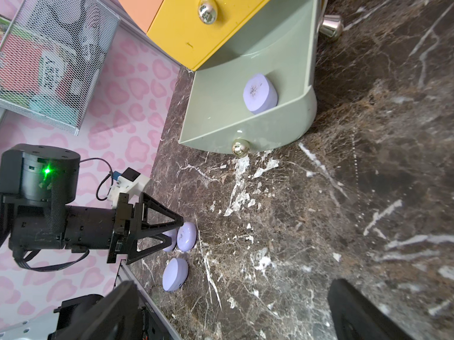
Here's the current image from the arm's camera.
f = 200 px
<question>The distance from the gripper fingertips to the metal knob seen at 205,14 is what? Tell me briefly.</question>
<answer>25.1 cm in a straight line.</answer>
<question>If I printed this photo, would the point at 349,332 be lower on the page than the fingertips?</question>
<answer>Yes.</answer>
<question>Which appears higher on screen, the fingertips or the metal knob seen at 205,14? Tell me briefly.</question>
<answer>In the picture, the metal knob seen at 205,14 appears higher than the fingertips.</answer>
